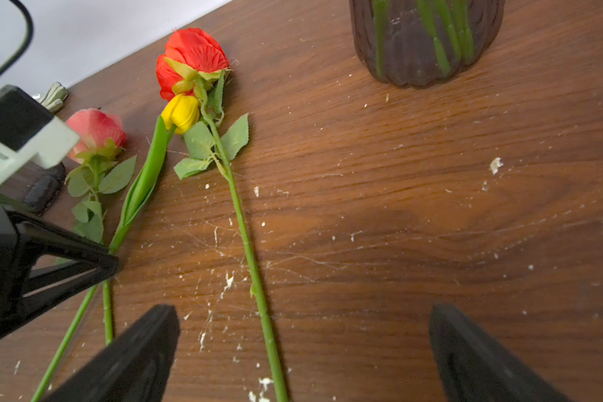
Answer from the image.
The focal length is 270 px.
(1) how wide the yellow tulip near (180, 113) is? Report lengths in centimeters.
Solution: I'd estimate 4.5 centimeters.
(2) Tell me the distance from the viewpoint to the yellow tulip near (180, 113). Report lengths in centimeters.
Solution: About 30.4 centimeters.
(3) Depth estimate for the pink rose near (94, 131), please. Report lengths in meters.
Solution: The depth is 0.338 meters.
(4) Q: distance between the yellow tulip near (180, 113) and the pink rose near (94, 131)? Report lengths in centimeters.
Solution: ~12.5 centimeters
